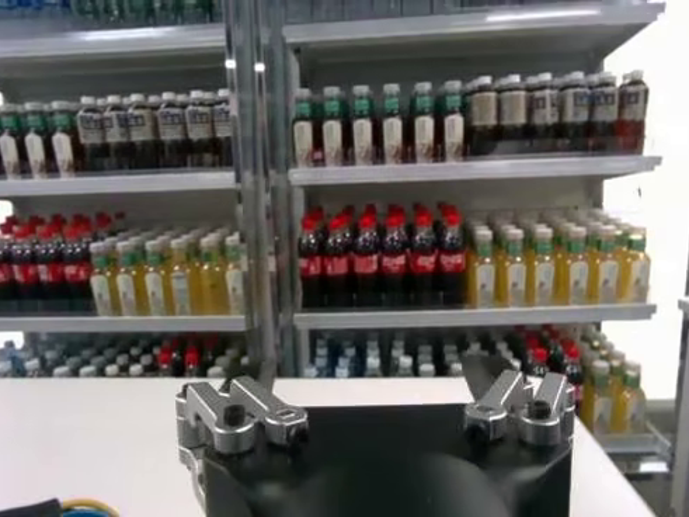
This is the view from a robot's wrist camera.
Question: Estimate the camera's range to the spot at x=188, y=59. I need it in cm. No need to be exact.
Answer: 128 cm

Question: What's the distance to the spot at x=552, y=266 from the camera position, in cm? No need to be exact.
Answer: 110 cm

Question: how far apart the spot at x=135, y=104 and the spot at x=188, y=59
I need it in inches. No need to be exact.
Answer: 8 in

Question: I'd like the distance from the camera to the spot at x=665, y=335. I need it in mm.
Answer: 1530 mm

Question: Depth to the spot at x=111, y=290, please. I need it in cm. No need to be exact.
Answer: 123 cm

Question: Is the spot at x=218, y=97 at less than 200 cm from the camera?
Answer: Yes

